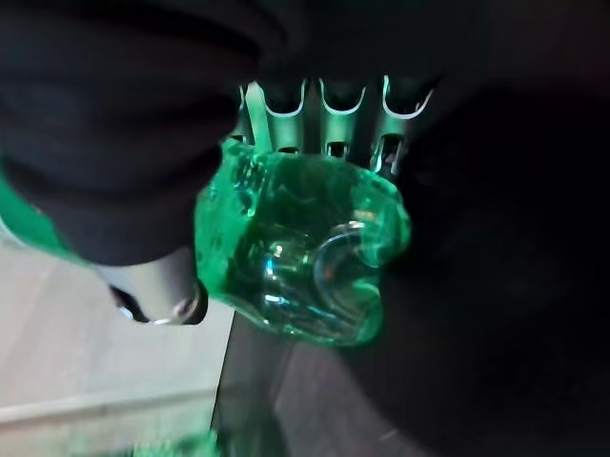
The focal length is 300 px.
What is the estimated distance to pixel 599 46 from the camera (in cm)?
7.4

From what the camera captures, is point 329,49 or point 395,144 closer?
point 329,49

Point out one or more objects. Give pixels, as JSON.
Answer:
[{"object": "green bottle", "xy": [300, 251]}]

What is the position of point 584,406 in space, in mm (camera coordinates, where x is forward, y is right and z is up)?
(80, 80, -44)

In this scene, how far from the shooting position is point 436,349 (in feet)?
0.386

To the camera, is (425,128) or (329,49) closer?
(329,49)

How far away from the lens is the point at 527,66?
0.282 ft

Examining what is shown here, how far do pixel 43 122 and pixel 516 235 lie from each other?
11.9 cm

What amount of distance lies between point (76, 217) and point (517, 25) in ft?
0.382

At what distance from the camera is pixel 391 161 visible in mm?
120

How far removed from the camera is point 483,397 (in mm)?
106

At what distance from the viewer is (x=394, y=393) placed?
0.452ft

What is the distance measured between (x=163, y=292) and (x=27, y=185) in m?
0.043

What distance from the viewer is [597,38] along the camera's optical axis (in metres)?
0.074

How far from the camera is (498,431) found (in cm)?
10.3

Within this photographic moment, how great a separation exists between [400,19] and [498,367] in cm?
10.6

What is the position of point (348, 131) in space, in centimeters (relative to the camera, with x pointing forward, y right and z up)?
(11.7, 2.2, 4.3)

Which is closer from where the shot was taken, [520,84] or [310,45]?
[310,45]
